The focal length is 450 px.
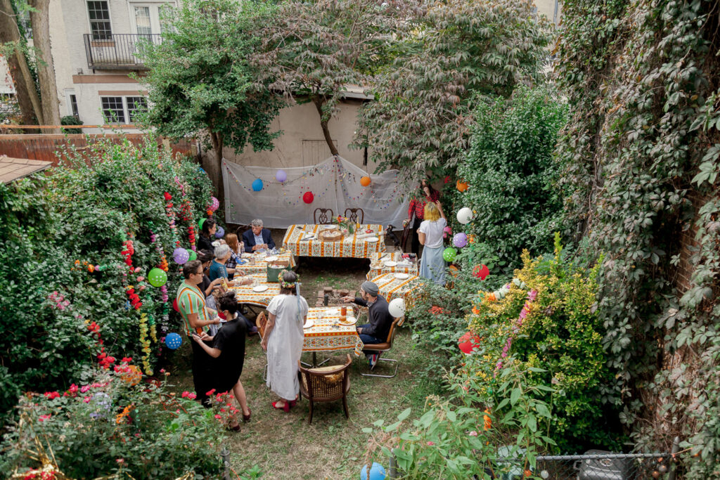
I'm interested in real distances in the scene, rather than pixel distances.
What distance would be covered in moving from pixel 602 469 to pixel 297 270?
6.96m

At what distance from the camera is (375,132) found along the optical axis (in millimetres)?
9586

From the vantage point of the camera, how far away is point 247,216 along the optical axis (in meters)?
11.9

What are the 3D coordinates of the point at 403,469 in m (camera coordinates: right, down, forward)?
(0.27, 1.45, 2.87)

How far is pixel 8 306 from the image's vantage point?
12.0ft

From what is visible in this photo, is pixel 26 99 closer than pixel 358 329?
No

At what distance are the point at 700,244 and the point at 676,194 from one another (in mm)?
409

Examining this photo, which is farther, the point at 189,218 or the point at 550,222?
the point at 189,218

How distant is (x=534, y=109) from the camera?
6684 millimetres

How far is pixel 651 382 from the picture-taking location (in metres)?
3.82

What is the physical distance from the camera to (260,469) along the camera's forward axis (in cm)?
457

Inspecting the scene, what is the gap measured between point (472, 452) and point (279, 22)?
31.6 ft

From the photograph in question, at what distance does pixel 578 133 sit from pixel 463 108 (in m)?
3.37

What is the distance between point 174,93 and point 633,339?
31.6 feet

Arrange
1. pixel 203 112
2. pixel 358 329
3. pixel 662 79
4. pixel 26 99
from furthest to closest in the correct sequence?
pixel 26 99, pixel 203 112, pixel 358 329, pixel 662 79

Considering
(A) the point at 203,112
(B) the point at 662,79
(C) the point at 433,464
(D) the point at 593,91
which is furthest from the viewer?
(A) the point at 203,112

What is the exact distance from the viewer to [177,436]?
311cm

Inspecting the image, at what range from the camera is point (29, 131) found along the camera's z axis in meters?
12.9

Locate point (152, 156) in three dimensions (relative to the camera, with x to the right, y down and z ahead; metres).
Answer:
(-2.99, -1.20, 6.53)

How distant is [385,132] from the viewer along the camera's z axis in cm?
880

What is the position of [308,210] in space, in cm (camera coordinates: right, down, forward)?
(-135, -77, 1184)

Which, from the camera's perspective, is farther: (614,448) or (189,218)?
(189,218)

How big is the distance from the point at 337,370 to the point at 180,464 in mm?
2231
